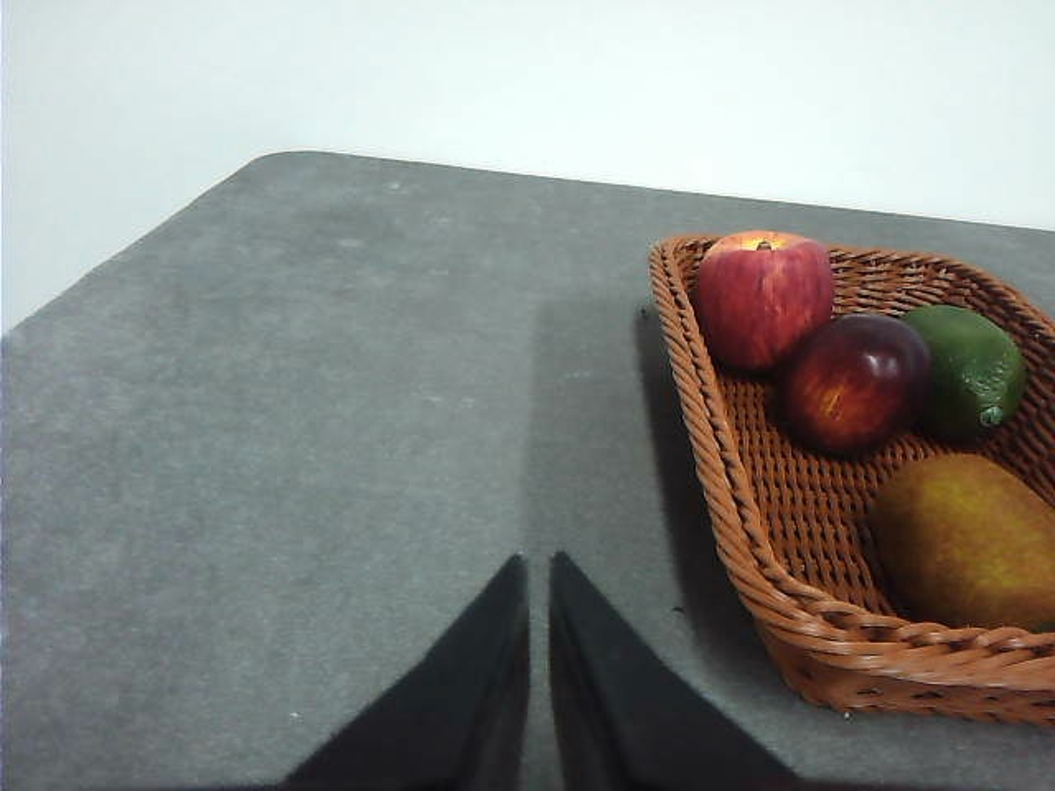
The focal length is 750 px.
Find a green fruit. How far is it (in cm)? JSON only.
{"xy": [965, 371], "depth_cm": 33.9}
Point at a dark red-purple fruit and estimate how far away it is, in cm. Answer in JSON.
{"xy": [856, 384], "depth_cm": 31.8}
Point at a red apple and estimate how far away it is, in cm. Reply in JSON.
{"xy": [762, 297], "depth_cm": 36.3}
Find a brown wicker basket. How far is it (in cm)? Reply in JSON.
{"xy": [742, 528], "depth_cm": 22.4}
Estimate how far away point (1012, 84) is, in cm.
65.2
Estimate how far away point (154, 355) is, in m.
0.389
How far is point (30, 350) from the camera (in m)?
0.384
